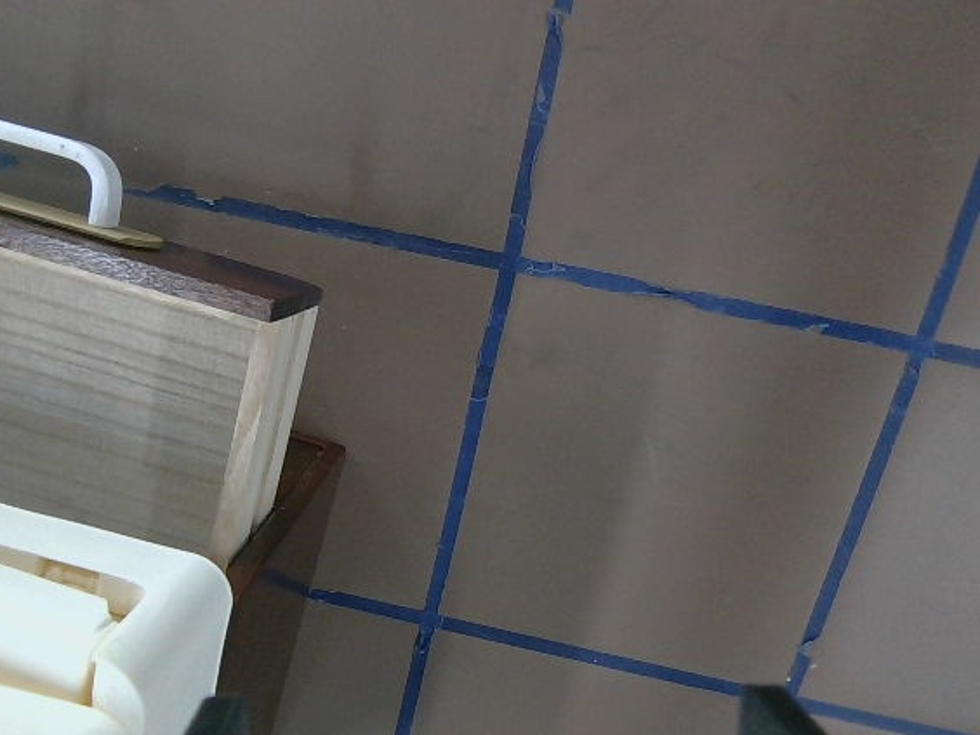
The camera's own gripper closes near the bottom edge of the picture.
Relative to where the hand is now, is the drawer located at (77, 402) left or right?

The lateral correction needed for the drawer located at (77, 402) is to the left.

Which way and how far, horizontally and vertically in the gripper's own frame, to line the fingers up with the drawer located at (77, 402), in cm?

The sideways and vertical offset from the gripper's axis to the drawer located at (77, 402) is 18.1 centimetres to the left and 4.5 centimetres up.

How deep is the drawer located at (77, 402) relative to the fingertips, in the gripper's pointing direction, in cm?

The gripper's remaining advance to be level with the drawer located at (77, 402) is 23.1 centimetres.

